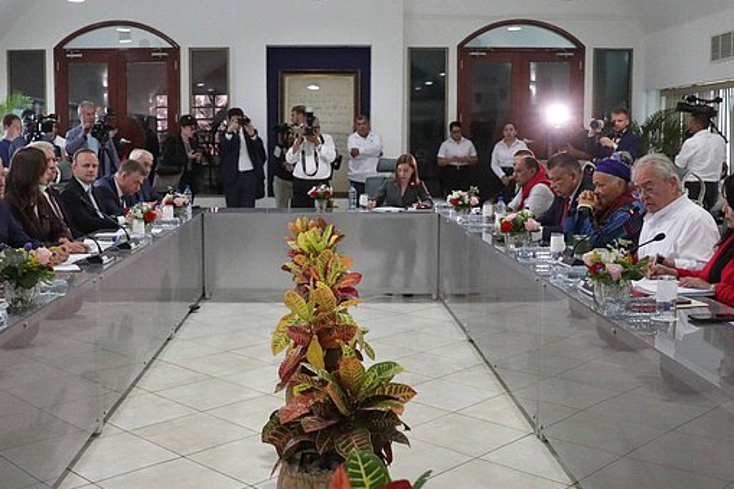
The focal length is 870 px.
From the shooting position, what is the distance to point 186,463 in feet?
11.2

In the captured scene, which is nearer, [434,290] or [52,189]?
[52,189]

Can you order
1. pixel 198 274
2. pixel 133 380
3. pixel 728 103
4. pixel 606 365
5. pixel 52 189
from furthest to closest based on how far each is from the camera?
pixel 728 103 > pixel 198 274 > pixel 52 189 > pixel 133 380 > pixel 606 365

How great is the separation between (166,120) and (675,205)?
8.93m

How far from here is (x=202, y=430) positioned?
3810 mm

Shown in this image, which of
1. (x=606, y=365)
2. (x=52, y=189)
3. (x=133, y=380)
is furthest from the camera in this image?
(x=52, y=189)

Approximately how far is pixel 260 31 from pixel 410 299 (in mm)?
5733

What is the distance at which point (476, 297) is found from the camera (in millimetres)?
5399

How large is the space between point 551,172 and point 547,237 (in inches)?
18.2

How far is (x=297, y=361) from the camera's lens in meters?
2.64

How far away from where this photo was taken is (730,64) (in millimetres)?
9822

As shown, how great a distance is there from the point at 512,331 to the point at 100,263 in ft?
6.63

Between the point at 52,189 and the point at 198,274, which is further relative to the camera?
the point at 198,274

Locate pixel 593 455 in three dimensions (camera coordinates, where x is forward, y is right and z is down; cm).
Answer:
(307, 77, 72)

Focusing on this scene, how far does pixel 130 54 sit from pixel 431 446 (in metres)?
9.35

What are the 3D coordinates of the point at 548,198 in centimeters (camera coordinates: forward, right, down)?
(615, 125, -32)

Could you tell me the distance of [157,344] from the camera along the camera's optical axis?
16.7 ft

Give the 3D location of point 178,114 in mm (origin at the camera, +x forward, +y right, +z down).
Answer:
(11672, -2589, -1778)

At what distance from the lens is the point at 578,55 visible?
12197 mm

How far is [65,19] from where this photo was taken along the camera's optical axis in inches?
452

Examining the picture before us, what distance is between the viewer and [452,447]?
3686mm

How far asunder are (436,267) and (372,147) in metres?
4.01

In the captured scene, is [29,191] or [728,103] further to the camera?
[728,103]
